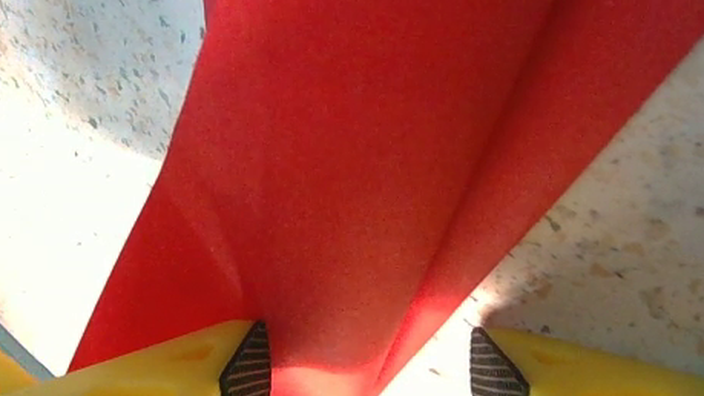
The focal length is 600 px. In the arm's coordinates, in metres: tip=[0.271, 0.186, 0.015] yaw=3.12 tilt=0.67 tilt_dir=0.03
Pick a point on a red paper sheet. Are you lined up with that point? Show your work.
Red paper sheet: pixel (436, 34)
Where the gripper would land if lowered vertically: (374, 352)
Gap right in the image ~ 0.006 m
Gap up in the image ~ 0.051 m
Image right, in the arm's axes = (cos(yaw), sin(yaw)) = (cos(3.12), sin(3.12)) = (-1.000, 0.022)
Image up, in the arm's axes = (-sin(yaw), cos(yaw)) = (-0.022, -1.000)
Move = gap right * image right + gap up * image up = 0.006 * (-1.000, 0.022) + 0.051 * (-0.022, -1.000) = (-0.007, -0.051) m
Target = tip + move = (0.271, 0.186) + (-0.007, -0.051) = (0.264, 0.135) m
Length of the move = sqrt((-0.007)**2 + (-0.051)**2) = 0.051 m
Lined up (within 0.02 m)? 0.051 >= 0.02, so no
